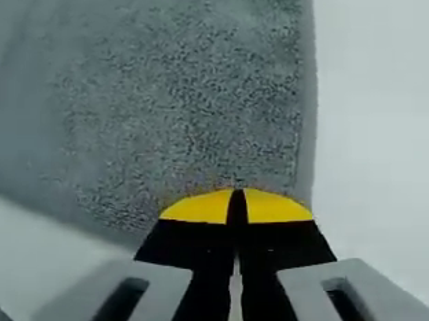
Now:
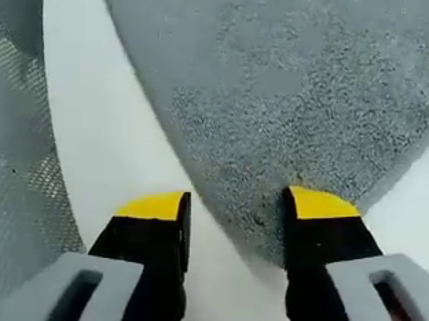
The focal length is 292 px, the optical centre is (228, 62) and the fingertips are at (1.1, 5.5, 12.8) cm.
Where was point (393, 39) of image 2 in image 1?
[216, 4]
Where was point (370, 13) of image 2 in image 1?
out of view
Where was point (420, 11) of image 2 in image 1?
out of view
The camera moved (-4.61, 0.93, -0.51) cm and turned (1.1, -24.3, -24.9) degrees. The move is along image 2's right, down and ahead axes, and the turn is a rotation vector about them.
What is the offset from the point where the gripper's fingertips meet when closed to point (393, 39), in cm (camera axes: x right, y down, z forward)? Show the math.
Match in image 1: (216, 4)
Lens distortion: too large to triangulate
Estimated depth: about 15.8 cm
Right of the camera: about 10.1 cm
Down from the camera: about -1.5 cm
From the fingertips = (right, down, depth) - fingertips = (10.1, -1.5, 15.8) - (1.1, 5.5, 12.8) = (9.0, -7.0, 3.0) cm
Would closing now pinch that exact spot? no
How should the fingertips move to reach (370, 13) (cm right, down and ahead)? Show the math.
Match in image 1: out of view, so can't triangulate
Estimated depth: about 16.9 cm
Right of the camera: about 9.1 cm
Down from the camera: about -3.2 cm
From the fingertips = (right, down, depth) - fingertips = (9.1, -3.2, 16.9) - (1.1, 5.5, 12.8) = (8.0, -8.7, 4.1) cm
Would closing now pinch that exact spot? no
